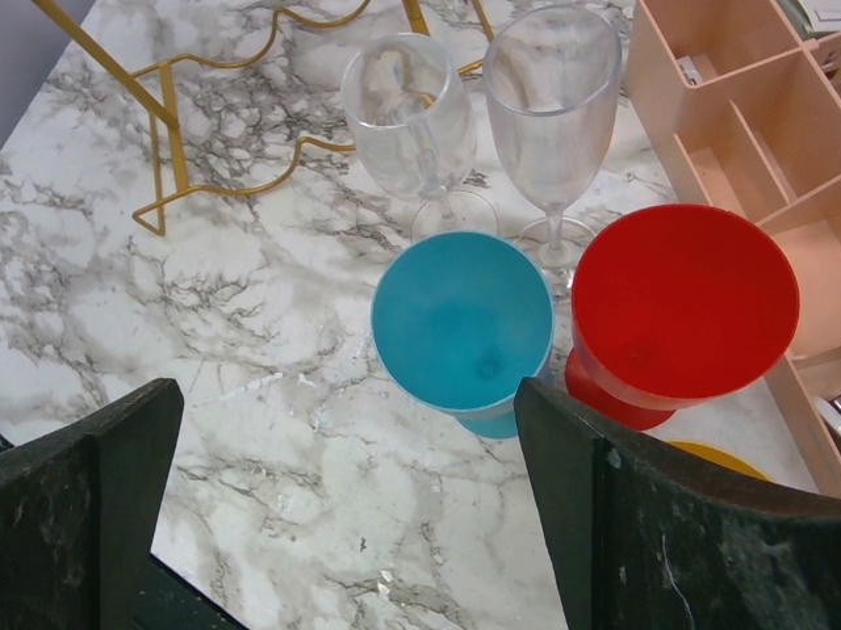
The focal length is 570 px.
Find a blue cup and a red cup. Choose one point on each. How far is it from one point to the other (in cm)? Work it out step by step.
Blue cup: at (461, 309), depth ≈ 32.3 cm
Red cup: at (685, 292), depth ≈ 24.5 cm
Difference across the image ≈ 8.4 cm
Depth difference = 32.3 − 24.5 = 7.8 cm
Total distance = √(difference across the image² + depth difference²) = √(8.4² + 7.8²) = 11.5 cm
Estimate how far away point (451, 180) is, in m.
0.325
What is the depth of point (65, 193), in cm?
59.6
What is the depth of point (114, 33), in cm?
65.1
